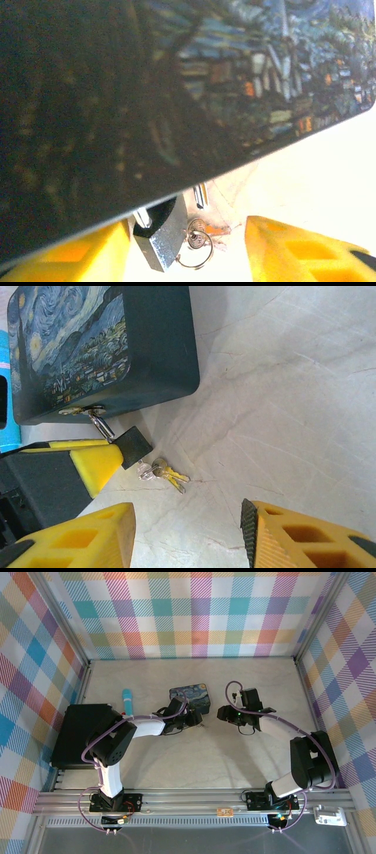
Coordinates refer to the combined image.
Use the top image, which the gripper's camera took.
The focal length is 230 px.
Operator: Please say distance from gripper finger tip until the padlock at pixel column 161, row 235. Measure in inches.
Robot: 0.4 inches
